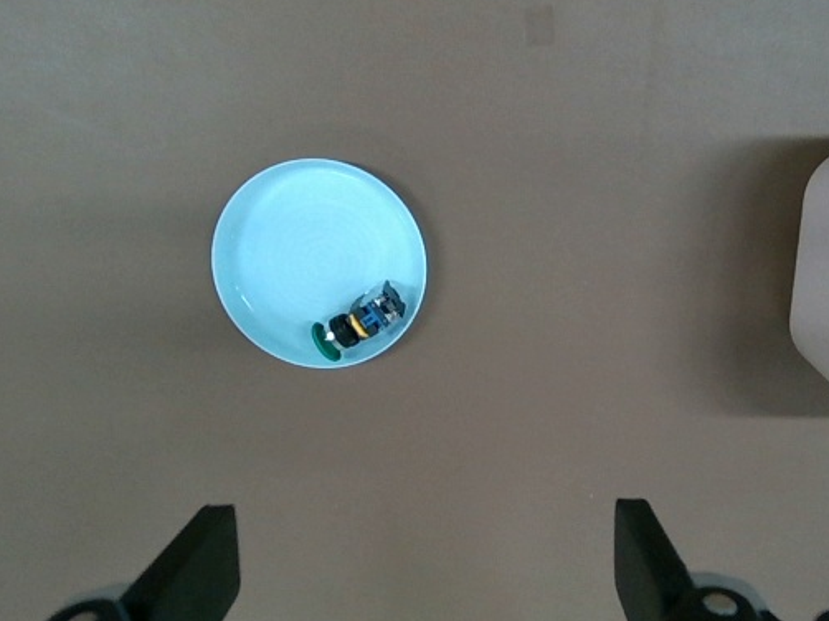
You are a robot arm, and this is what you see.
the blue plate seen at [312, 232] along-axis distance ahead of gripper: 40.0 cm.
lateral move to align with the blue plate: 12.8 cm left.
Up/down to aim the jaws at the blue plate (camera frame): Up.
